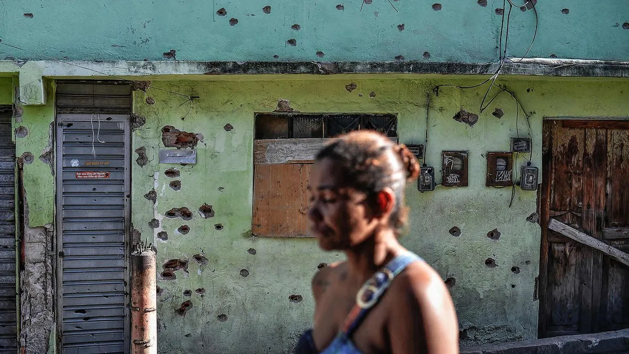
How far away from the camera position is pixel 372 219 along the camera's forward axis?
6.17ft

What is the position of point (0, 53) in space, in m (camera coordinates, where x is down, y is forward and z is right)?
(-1.17, 5.84, -2.97)

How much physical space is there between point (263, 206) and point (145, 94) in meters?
1.59

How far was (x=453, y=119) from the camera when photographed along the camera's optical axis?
6254mm

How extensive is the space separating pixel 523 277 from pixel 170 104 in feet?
13.1

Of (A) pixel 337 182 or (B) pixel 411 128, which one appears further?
(B) pixel 411 128

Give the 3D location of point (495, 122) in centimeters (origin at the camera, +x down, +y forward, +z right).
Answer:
(-55, 627, 183)

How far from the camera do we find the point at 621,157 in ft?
21.5

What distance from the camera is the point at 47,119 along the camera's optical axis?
5.88 meters

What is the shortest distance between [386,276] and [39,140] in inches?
197

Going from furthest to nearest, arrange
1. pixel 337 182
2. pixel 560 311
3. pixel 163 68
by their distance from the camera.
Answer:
pixel 560 311, pixel 163 68, pixel 337 182

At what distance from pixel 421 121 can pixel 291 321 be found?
240cm

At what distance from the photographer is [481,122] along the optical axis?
20.6ft

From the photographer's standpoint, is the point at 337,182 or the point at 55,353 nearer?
the point at 337,182

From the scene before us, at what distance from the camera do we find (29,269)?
5.91 metres

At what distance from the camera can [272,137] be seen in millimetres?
6227

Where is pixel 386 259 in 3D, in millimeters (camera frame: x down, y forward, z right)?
(252, 1891, 221)

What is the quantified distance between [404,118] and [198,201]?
7.27 ft

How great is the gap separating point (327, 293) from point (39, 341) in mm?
4774

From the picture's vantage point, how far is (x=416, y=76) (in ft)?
19.7

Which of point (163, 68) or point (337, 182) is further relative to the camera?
point (163, 68)

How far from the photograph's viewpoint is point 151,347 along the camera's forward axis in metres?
3.96

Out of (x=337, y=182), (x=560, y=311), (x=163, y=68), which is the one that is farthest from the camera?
(x=560, y=311)
